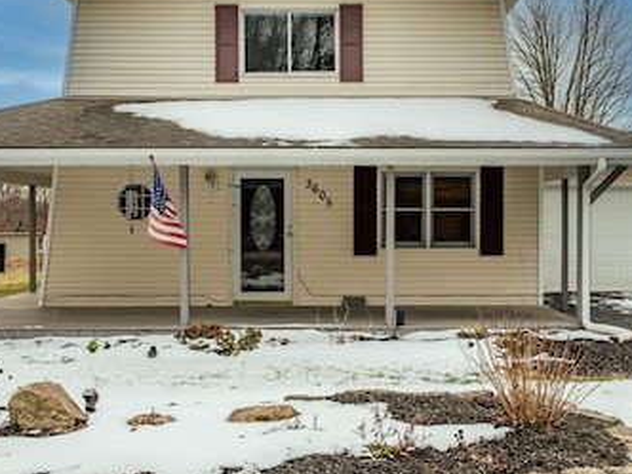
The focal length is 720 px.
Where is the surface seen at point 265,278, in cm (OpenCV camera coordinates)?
(-80, 67, 1169)

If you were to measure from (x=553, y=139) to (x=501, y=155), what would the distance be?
0.92 metres

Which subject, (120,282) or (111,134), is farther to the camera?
(120,282)

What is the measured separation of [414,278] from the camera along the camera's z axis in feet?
37.7

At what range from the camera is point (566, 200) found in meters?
11.3

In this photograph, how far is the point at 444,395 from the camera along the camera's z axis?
6.24 meters

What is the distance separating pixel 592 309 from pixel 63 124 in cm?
926

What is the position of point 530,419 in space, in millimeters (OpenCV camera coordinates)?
(1574, 1339, 5203)

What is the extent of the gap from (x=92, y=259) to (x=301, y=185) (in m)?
3.53

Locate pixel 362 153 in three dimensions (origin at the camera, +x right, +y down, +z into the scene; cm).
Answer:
(59, -105, 892)

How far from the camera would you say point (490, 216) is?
11332mm

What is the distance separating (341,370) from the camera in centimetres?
762

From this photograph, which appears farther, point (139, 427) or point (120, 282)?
point (120, 282)

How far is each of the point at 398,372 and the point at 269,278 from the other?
178 inches

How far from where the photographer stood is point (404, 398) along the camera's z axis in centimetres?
612

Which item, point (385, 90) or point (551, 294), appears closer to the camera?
point (385, 90)

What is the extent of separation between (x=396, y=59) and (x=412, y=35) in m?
0.47

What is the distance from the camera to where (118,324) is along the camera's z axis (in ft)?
32.3

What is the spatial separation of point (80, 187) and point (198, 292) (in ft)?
8.19

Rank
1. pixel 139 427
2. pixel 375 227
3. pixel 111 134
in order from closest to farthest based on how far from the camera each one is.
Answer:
pixel 139 427, pixel 111 134, pixel 375 227

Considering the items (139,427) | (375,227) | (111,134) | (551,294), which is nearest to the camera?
(139,427)

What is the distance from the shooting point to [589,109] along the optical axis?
81.3 ft

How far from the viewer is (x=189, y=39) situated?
465 inches
